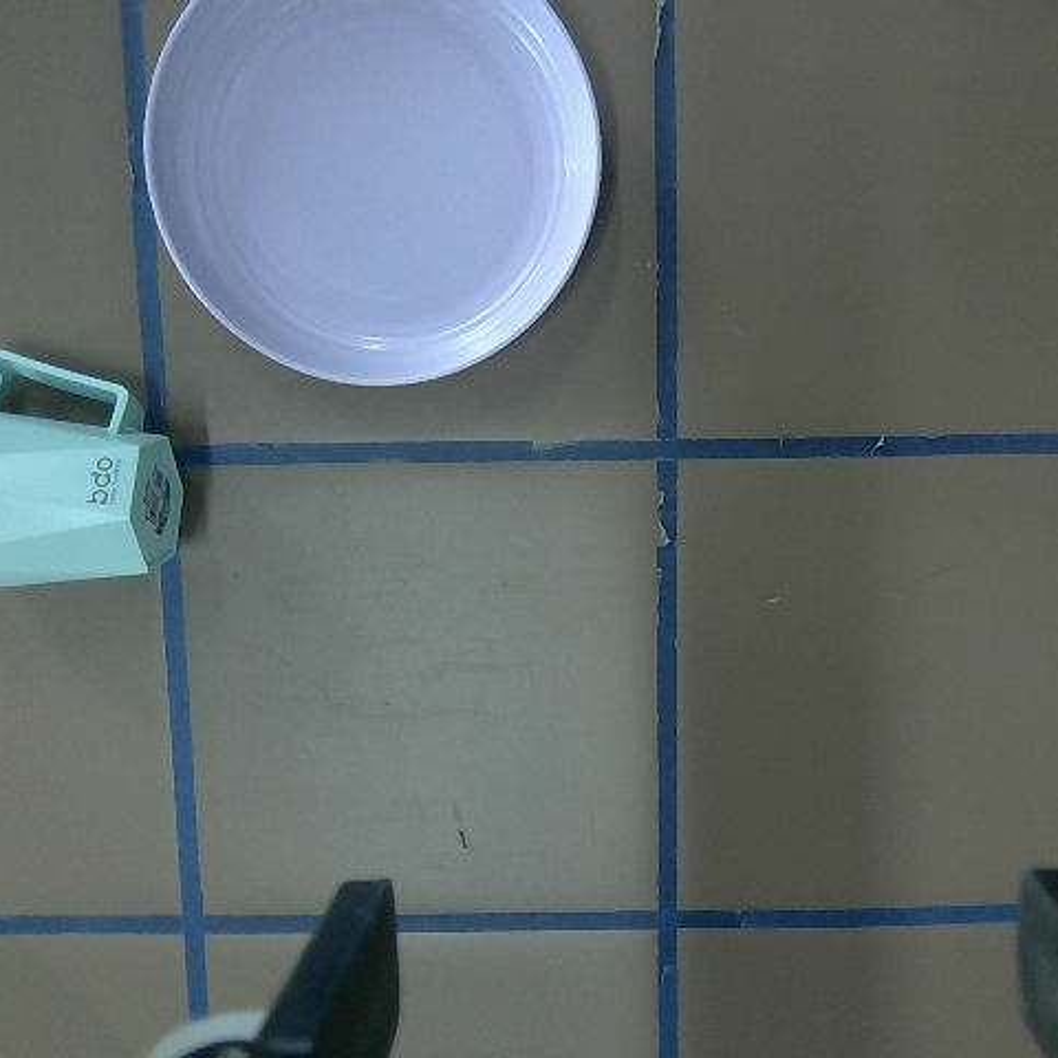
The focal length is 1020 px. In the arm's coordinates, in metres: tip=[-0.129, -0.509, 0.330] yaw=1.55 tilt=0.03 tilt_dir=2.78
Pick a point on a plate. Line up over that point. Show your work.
Plate: at (373, 170)
Going straight down, the gripper lands at: (645, 590)
Error right in the picture ≈ -0.121 m
Error up in the picture ≈ 0.199 m
Picture right, in the arm's axes = (cos(yaw), sin(yaw)) = (cos(1.55), sin(1.55)) = (0.021, 1.000)
Picture up, in the arm's axes = (-sin(yaw), cos(yaw)) = (-1.000, 0.021)
Move = error right × picture right + error up × picture up = -0.121 × (0.021, 1.000) + 0.199 × (-1.000, 0.021) = (-0.202, -0.117) m
Goal = tip + move = (-0.129, -0.509) + (-0.202, -0.117) = (-0.331, -0.626) m
Distance to move = √((-0.202)² + (-0.117)²) = 0.233 m
Lined up to begin with (within 0.02 m)? 0.233 ≥ 0.02, so no
